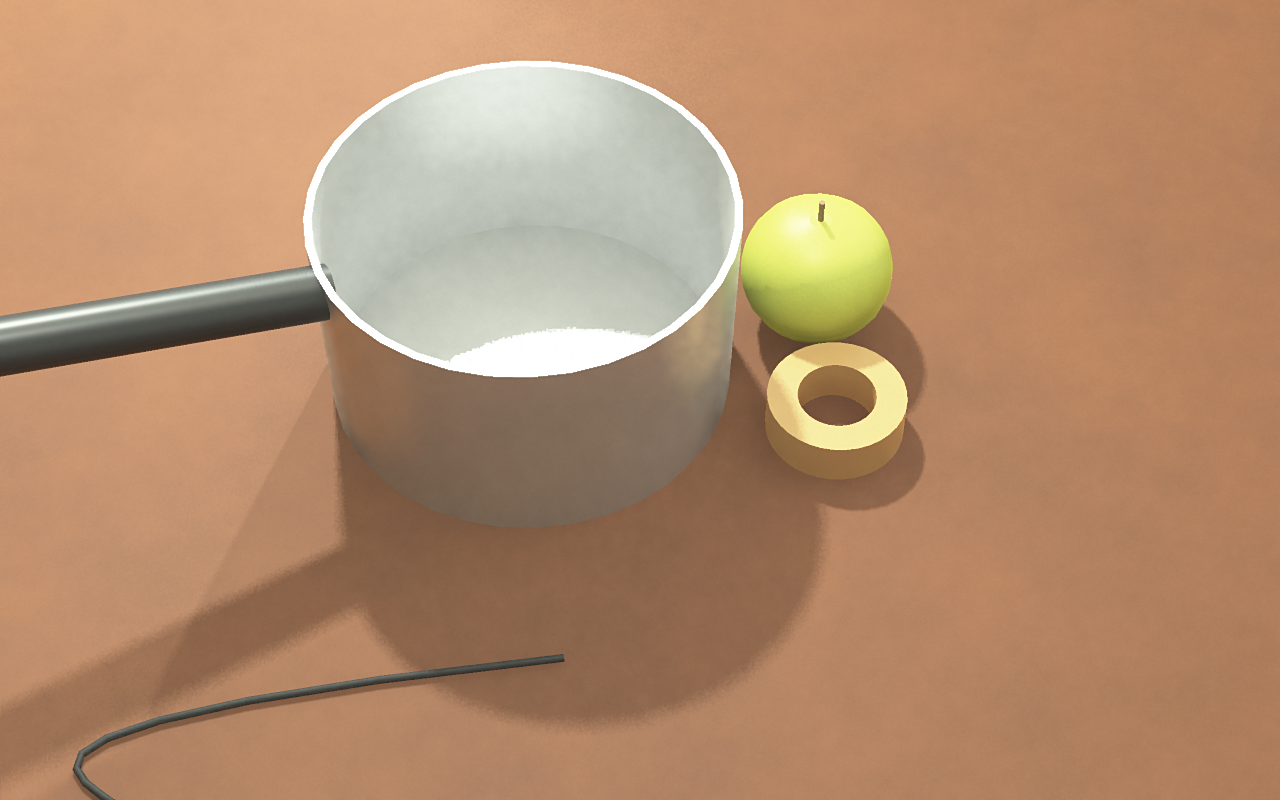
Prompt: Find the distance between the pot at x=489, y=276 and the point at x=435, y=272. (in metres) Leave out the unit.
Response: 0.023

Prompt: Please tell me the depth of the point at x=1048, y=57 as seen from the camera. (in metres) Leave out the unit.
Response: 1.148

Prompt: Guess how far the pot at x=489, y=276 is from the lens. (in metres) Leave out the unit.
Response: 1.053

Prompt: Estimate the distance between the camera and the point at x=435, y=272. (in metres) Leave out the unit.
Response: 1.054

